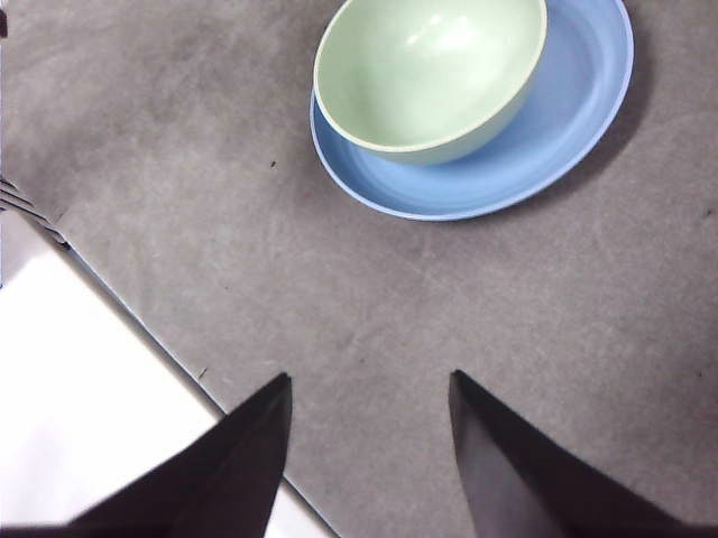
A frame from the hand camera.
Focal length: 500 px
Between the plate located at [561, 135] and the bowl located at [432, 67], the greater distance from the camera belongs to the bowl.
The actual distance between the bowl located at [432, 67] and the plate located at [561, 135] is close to 10.5 cm.
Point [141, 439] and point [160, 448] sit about 1.7 cm from each other.
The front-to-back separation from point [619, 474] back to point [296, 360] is 7.9 cm.
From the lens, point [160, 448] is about 33.0 cm away.
